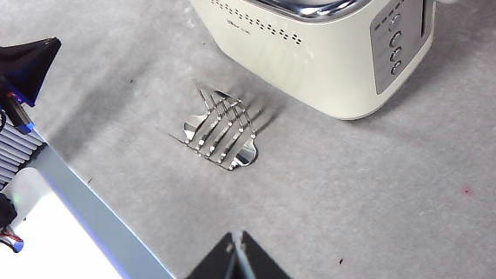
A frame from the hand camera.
Does the end effector need a leftward or rightward shift to align with the toaster?
A) left
B) right

B)

Quick one: depth of the toaster?
A) 29.0 centimeters
B) 58.6 centimeters

A)

Robot, how far up or down in your own frame do you need to shift to line up with the toaster?
A) up: 5.9 centimeters
B) down: 5.9 centimeters

A)

